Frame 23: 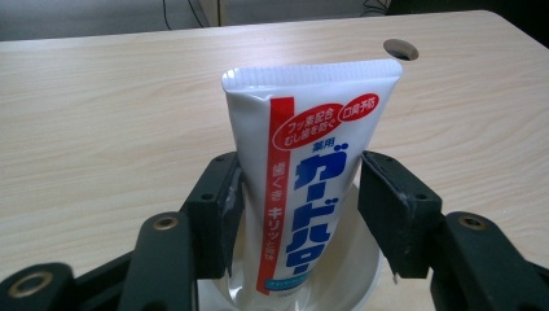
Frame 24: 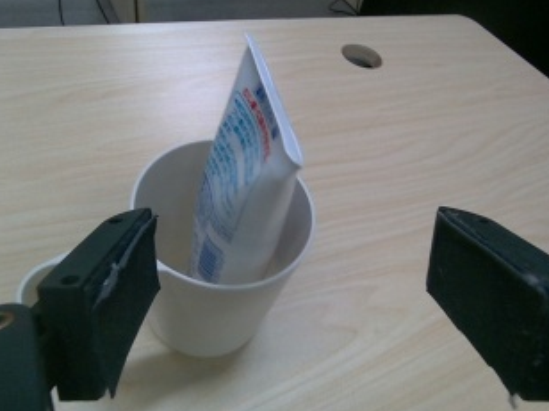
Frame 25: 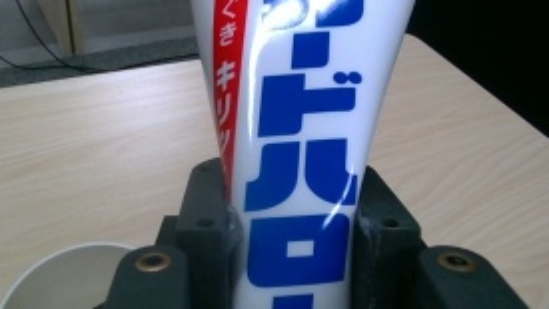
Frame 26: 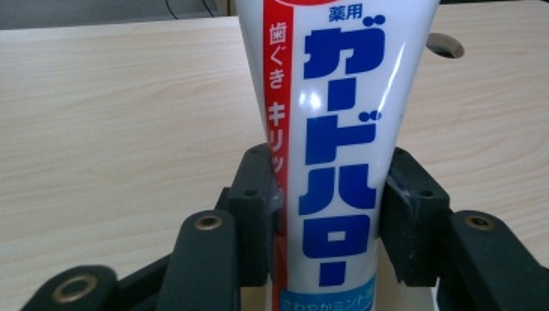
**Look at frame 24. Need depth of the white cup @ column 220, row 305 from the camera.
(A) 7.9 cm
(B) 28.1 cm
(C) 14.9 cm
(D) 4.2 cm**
(C)

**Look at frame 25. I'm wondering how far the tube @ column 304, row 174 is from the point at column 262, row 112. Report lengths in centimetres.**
1.4 cm

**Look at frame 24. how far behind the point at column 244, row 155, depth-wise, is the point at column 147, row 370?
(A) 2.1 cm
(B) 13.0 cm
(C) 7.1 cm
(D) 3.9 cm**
(C)

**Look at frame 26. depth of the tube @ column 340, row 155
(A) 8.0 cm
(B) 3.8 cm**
(A)

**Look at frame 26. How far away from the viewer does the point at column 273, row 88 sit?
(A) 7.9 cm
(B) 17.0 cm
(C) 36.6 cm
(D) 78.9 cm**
(A)

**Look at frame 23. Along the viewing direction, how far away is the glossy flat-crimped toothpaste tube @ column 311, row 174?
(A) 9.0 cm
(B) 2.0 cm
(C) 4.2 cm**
(A)

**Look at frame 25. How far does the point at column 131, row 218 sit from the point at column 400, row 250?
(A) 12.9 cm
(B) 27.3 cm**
(B)

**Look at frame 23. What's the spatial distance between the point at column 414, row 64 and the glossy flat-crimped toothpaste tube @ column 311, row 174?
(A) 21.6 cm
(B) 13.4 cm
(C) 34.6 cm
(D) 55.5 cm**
(C)

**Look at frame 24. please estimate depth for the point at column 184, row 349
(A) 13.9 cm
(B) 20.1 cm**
(B)

